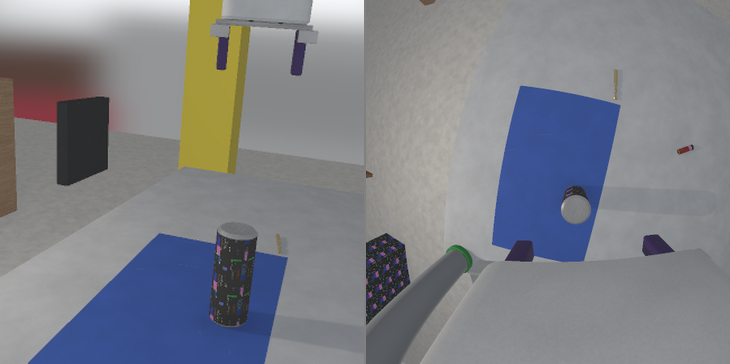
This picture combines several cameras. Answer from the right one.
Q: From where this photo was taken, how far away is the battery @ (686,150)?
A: 0.399 m
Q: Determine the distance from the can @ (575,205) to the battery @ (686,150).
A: 0.330 m
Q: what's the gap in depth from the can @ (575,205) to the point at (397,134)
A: 0.920 m
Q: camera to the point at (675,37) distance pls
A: 0.370 m
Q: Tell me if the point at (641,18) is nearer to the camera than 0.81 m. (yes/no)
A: yes
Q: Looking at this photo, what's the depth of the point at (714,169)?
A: 0.403 m
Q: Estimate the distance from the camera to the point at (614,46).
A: 0.404 m
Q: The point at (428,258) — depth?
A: 1.337 m
